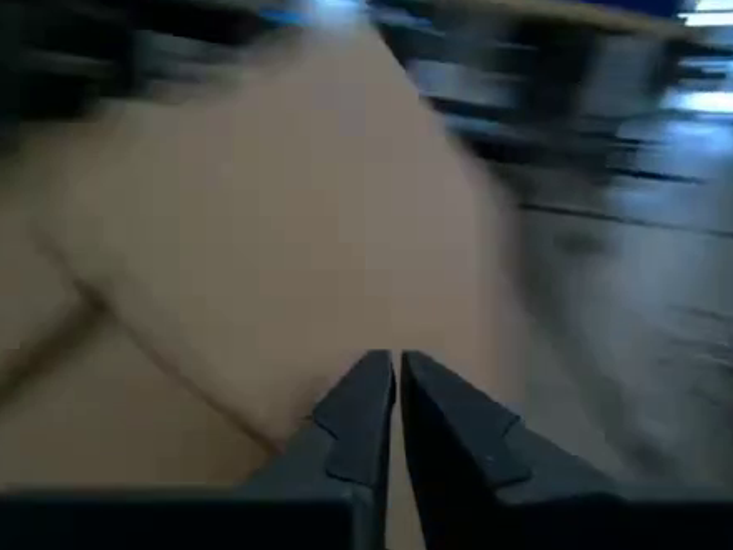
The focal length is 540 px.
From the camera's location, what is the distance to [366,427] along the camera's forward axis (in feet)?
0.228

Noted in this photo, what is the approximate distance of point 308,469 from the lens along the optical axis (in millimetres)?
60

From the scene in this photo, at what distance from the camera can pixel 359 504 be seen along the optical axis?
34 millimetres

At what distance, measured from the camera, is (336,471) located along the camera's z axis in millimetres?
59

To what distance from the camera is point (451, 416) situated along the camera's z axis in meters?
0.074

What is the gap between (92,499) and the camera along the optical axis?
0.033 m

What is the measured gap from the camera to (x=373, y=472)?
2.37 inches

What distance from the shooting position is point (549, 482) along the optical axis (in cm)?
5.8

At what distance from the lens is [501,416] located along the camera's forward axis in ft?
0.245
